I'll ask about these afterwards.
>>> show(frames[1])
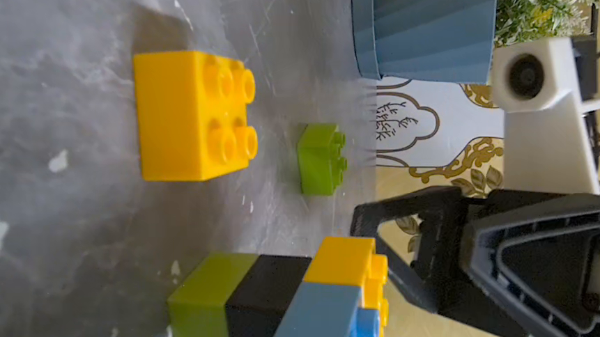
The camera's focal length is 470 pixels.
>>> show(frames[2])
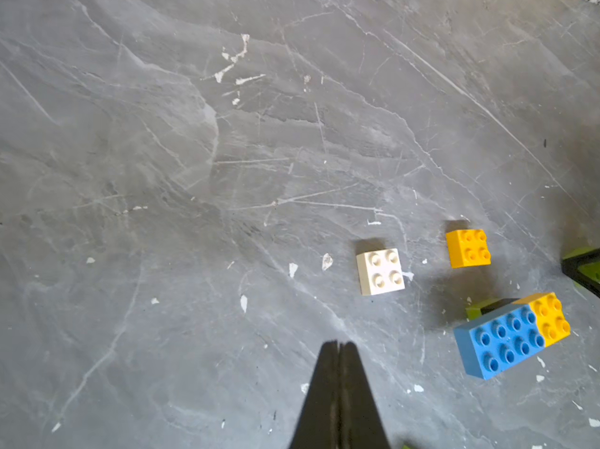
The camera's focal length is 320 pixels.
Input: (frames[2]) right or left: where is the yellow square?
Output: right
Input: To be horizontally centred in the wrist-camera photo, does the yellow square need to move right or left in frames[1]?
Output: right
